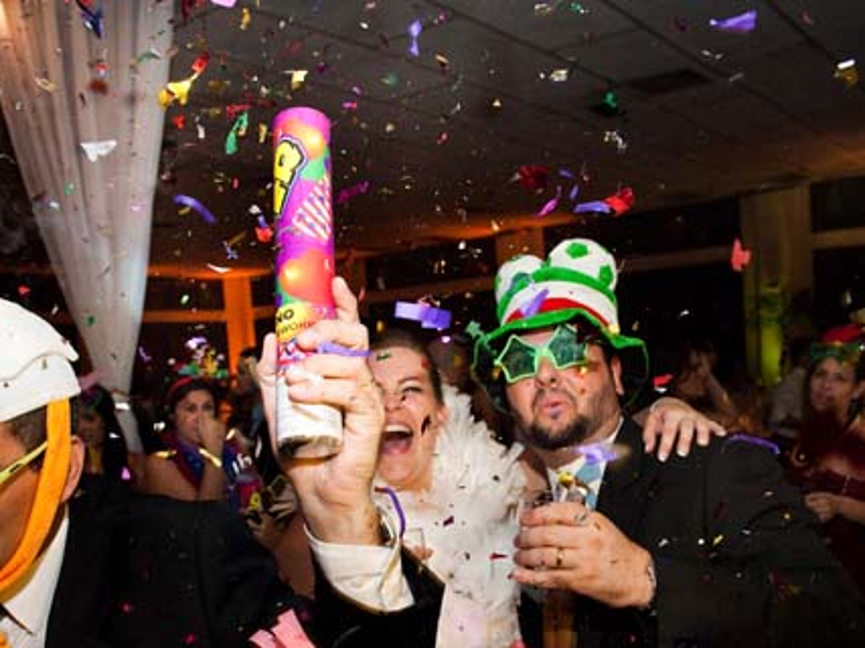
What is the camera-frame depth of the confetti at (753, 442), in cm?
183.9
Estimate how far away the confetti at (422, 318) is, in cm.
208.3
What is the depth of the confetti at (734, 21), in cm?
552.0
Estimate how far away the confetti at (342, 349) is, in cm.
107.4
